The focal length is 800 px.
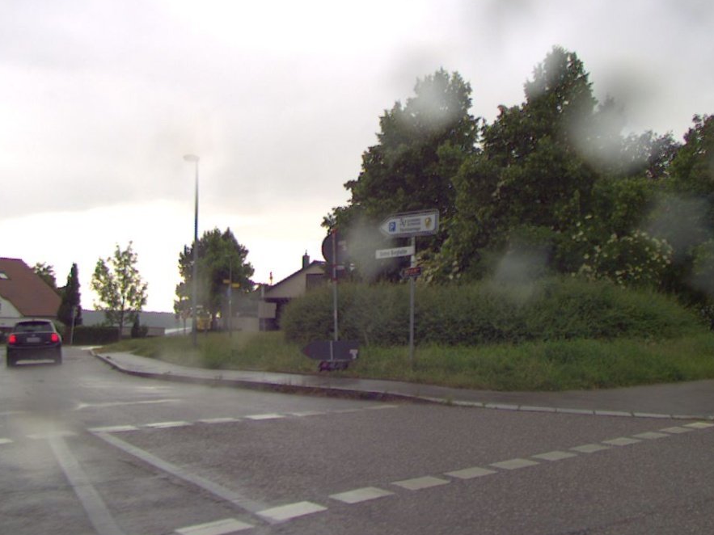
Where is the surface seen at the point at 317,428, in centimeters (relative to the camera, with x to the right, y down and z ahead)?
(-45, 172, 884)

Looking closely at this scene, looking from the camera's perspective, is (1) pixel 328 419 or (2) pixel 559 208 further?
(2) pixel 559 208

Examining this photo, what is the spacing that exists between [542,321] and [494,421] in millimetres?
8566

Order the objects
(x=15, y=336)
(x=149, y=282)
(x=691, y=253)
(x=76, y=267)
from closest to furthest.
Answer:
(x=15, y=336) < (x=691, y=253) < (x=76, y=267) < (x=149, y=282)

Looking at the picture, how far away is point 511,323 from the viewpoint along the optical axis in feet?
59.1

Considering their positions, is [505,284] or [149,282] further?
[149,282]

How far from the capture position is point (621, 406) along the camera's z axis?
11629mm

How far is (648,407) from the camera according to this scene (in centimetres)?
1165

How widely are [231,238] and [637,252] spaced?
4240cm

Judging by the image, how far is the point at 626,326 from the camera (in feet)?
62.2

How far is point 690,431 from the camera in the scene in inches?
383

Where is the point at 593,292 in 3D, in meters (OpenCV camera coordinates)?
(5.44, 0.57, 19.25)

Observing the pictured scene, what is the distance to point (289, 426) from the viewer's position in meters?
8.86

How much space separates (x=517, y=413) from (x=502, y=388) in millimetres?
2549

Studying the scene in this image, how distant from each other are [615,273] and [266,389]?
13.7 m

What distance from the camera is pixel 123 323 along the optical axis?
72481mm

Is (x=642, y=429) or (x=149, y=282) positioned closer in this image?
(x=642, y=429)

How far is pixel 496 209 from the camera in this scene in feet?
85.7

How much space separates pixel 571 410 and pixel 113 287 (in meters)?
68.3

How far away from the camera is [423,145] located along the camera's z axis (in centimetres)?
3312

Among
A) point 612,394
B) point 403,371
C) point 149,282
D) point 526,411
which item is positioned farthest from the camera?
point 149,282

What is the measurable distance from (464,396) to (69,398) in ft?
18.7

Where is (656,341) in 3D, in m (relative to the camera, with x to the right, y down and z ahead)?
(5.98, 1.45, 16.76)
